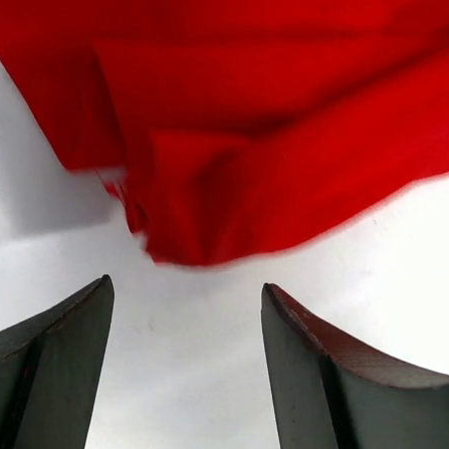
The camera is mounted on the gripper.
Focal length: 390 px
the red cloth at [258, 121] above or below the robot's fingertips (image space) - above
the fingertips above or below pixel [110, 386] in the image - above
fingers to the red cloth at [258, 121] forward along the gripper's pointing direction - 6.3 cm
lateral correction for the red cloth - right by 2.9 cm
